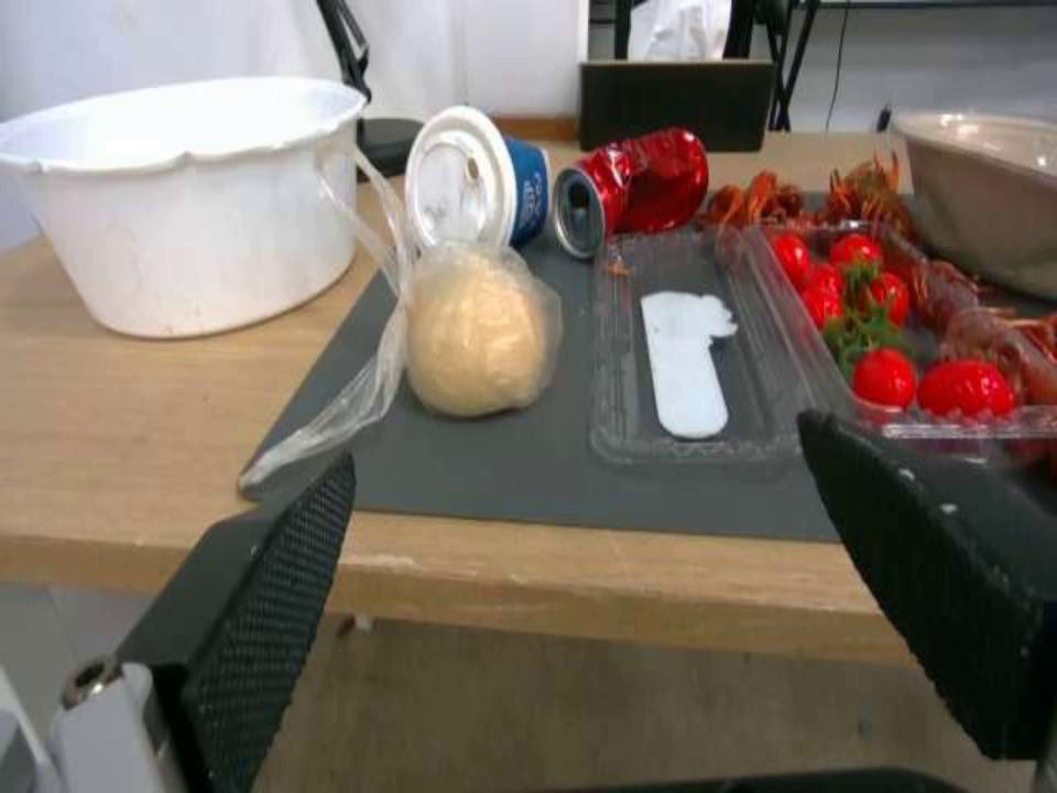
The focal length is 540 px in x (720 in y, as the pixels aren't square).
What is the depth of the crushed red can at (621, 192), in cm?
45.7
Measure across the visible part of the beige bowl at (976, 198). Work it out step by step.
Actual size ≈ 12.2 cm
Opposite edges: (976, 113), (976, 272)
Size in pixels = 272 − 113 = 159 px
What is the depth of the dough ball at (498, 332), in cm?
29.3
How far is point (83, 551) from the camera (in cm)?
23.3
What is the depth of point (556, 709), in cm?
101.7
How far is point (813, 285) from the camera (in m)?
0.336
